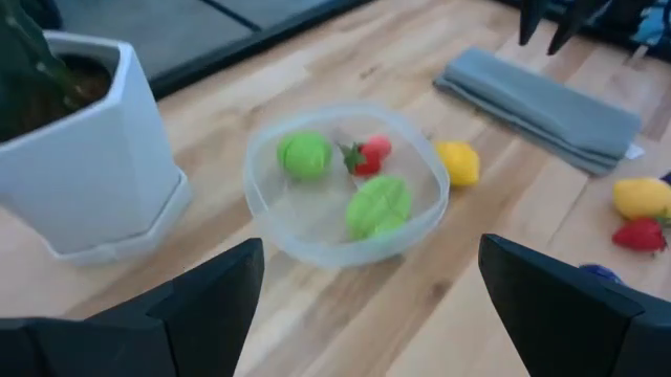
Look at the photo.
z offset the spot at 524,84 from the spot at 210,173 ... 9 centimetres
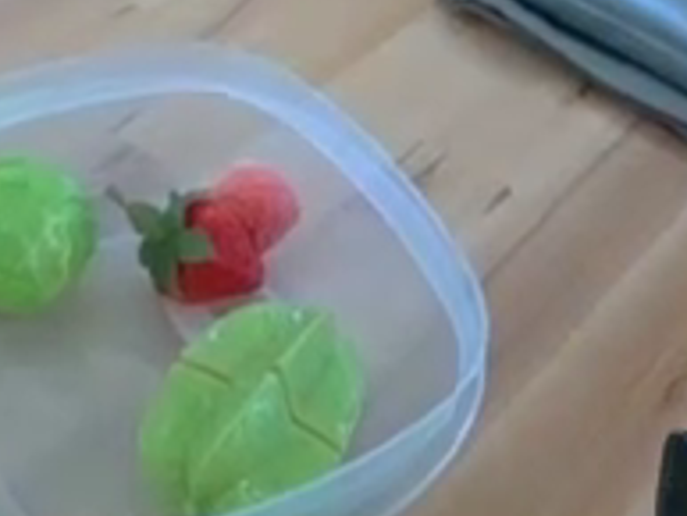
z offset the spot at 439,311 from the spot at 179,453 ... 4 centimetres
